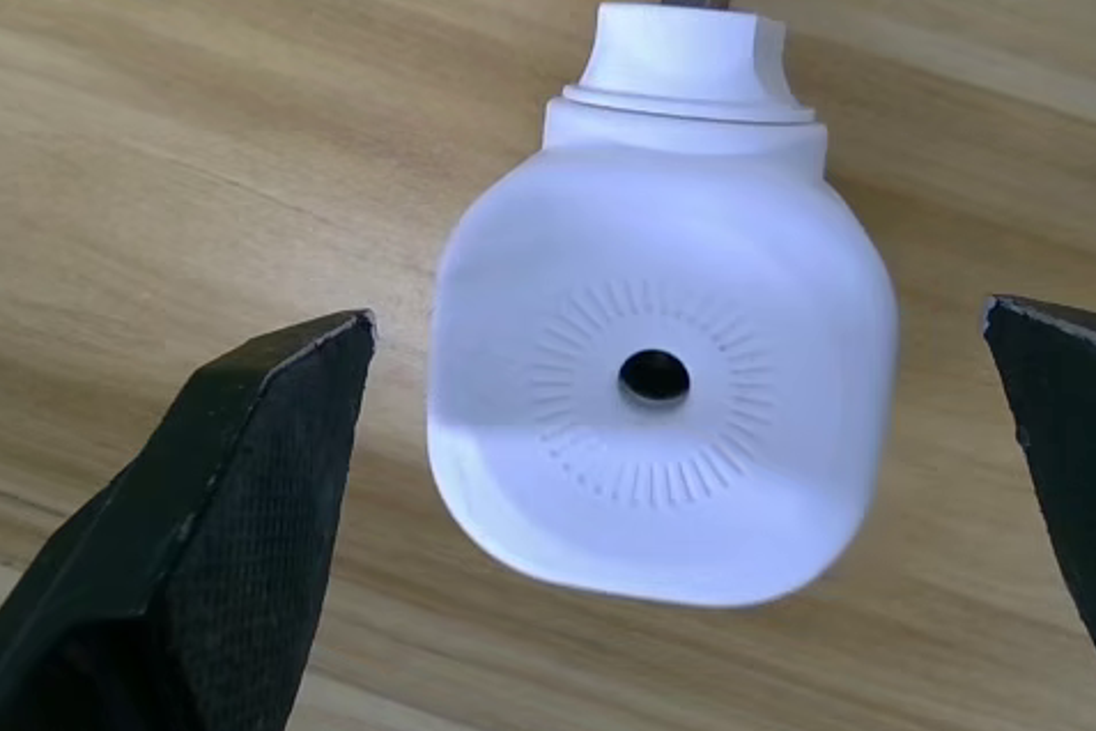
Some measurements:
- Find the true width of the small white rounded plastic heater at (665, 320). In inches, please. Leave out the unit.
= 1.9
